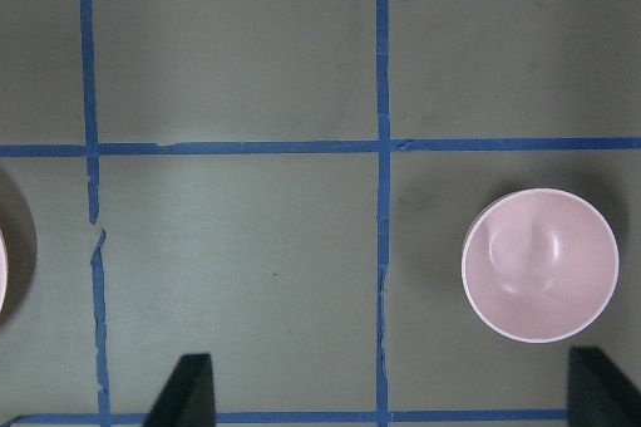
The forward offset of the bowl @ x=540, y=259 from the gripper's fingertips along the gripper's axis is 33 centimeters.
The side offset from the fingertips to the bowl @ x=540, y=259 works out to 15 centimeters right.
